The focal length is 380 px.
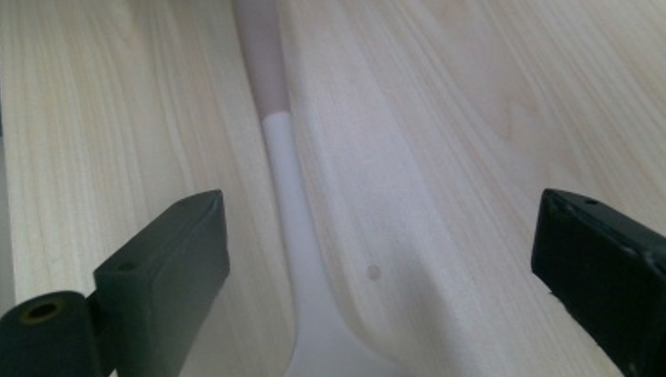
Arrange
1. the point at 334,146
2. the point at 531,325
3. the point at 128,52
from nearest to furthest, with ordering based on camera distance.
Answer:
1. the point at 531,325
2. the point at 334,146
3. the point at 128,52

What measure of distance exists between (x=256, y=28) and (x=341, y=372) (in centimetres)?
18.1

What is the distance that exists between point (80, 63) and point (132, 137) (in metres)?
0.060

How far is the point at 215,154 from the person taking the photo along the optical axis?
18.7cm

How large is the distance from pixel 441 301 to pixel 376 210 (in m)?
0.049

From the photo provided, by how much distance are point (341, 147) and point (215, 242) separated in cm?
10.6

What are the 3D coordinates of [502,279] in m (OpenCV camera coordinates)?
(0.074, 0.040, 0.162)

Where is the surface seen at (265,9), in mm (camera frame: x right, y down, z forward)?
(-39, -103, 217)

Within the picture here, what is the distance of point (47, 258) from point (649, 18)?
337 mm

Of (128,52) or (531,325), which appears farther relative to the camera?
(128,52)

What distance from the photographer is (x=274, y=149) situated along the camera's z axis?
0.608 ft

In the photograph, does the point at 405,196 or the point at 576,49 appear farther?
the point at 576,49

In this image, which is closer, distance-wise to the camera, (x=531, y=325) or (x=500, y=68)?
(x=531, y=325)

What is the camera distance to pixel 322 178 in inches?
7.11

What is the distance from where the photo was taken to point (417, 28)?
209 mm

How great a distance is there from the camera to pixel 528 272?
0.162 m

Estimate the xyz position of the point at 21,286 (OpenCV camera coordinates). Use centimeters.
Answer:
(-13.7, 4.3, 17.0)

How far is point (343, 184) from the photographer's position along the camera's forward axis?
0.588 feet

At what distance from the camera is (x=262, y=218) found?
175 mm

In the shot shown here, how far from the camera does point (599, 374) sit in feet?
0.485

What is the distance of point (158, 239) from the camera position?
0.073 meters

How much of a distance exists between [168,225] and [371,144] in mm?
123

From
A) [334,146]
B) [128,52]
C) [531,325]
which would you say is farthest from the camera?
[128,52]
